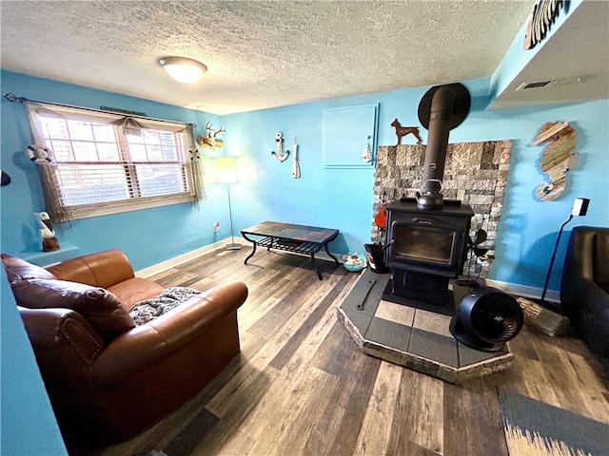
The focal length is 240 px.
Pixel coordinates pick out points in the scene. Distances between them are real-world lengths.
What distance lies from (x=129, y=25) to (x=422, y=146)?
2690mm

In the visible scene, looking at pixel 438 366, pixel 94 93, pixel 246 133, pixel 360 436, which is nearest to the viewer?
pixel 360 436

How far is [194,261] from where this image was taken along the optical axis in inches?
141

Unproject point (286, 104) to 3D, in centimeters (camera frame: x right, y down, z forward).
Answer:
(-24, -171, 329)

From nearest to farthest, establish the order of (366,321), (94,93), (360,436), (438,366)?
(360,436), (438,366), (366,321), (94,93)

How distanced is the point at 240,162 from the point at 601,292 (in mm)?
4235

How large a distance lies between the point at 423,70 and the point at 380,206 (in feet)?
4.68

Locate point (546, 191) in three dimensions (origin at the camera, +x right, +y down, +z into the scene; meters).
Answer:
(2.33, -0.35, 2.30)

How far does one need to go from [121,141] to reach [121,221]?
0.94 metres

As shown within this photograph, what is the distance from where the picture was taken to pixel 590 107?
207 cm

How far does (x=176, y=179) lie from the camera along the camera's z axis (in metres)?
3.42

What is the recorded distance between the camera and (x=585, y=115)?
2096 mm

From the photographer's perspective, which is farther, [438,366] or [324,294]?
[324,294]

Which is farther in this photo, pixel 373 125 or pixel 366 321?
pixel 373 125

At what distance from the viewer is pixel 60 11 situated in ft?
4.18

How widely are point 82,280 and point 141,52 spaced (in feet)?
5.86

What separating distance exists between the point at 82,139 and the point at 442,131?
11.6 ft

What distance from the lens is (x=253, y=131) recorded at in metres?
3.71

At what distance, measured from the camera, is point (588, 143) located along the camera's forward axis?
6.98 feet

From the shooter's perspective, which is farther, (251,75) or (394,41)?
(251,75)

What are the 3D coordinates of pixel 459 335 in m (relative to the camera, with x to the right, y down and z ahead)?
(1.13, 0.79, 1.75)

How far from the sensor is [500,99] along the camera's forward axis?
2029 mm

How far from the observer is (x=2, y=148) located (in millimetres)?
2043
